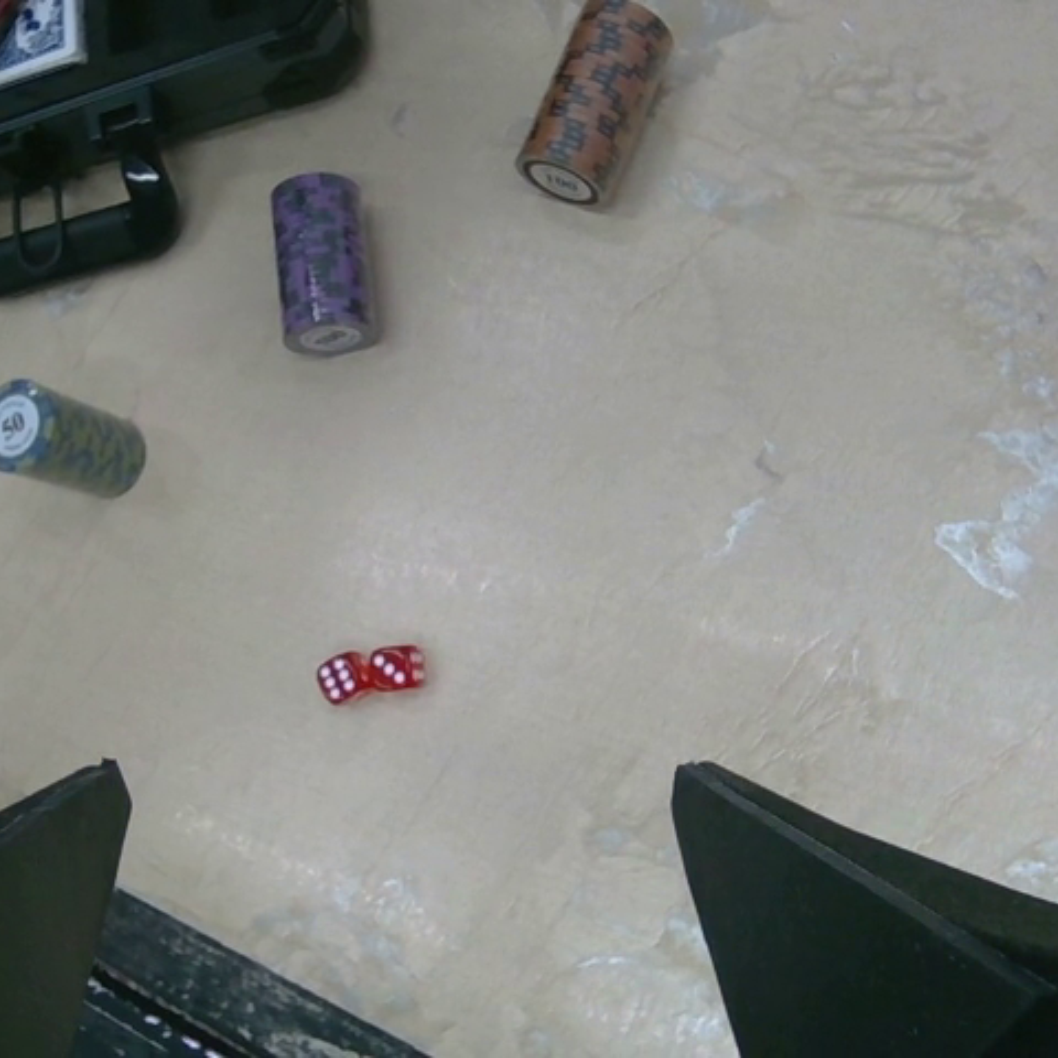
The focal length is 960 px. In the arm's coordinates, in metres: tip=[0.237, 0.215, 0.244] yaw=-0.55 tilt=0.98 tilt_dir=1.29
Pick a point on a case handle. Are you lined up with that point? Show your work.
Case handle: at (120, 232)
Where the gripper would land if lowered straight down: (627, 746)
Gap right in the image ≈ -0.219 m
Gap up in the image ≈ 0.237 m
Image right, in the arm's axes = (cos(yaw), sin(yaw)) = (cos(-0.55), sin(-0.55)) = (0.853, -0.523)
Image up, in the arm's axes = (-sin(yaw), cos(yaw)) = (0.523, 0.853)
Move = gap right · image right + gap up · image up = -0.219 · (0.853, -0.523) + 0.237 · (0.523, 0.853) = (-0.063, 0.317) m
Goal = tip + move = (0.237, 0.215) + (-0.063, 0.317) = (0.174, 0.532) m
Length of the move = √((-0.063)² + 0.317²) = 0.323 m
Lined up (within 0.02 m)? 0.323 ≥ 0.02, so no
